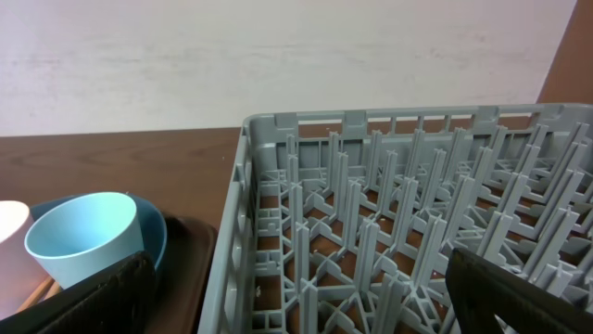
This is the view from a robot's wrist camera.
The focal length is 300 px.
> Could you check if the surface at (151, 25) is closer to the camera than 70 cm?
Yes.
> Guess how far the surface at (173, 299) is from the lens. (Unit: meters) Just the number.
0.275
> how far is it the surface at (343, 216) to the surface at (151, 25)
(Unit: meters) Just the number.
0.457
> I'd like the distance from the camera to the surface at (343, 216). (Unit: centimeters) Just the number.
34.9
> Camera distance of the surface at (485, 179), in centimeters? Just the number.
40.5
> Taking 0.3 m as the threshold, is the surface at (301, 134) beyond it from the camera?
Yes.
